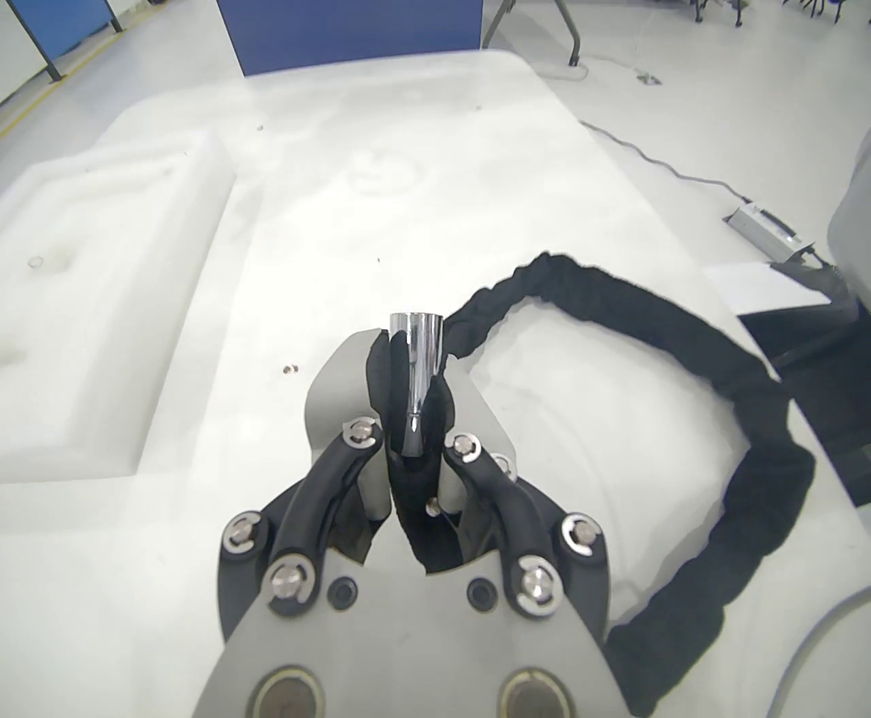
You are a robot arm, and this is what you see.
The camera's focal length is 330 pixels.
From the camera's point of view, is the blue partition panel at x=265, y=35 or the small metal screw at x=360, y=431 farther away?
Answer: the blue partition panel
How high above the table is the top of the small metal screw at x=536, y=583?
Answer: 10 cm
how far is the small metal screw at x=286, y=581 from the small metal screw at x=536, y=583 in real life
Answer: 5 cm
